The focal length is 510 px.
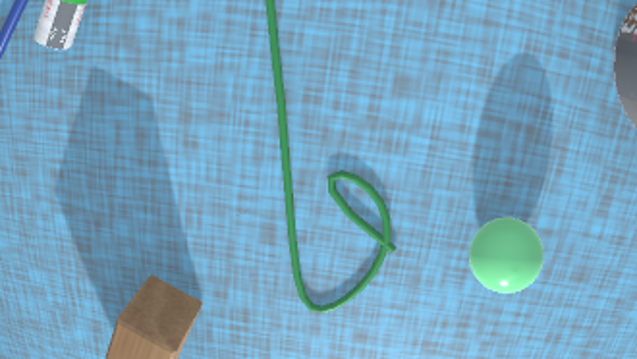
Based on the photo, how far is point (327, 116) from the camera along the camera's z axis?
208 mm

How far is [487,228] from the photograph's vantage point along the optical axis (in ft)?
0.645

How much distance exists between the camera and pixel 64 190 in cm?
23.5

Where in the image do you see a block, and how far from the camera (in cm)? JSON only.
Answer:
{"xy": [145, 348], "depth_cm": 20.7}

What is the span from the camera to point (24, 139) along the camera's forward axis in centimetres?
22.9

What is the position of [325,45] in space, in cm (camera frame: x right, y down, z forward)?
(0.2, -5.3, 19.9)

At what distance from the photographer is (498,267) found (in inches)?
7.36

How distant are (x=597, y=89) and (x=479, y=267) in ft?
0.294

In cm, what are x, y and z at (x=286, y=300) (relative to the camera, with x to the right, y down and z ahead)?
(-1.6, 5.7, 23.8)

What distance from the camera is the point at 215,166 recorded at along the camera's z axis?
22.1cm

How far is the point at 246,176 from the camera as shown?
221 millimetres

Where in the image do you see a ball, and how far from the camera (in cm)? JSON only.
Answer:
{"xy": [506, 255], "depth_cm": 18.6}

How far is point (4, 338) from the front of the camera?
0.276 meters
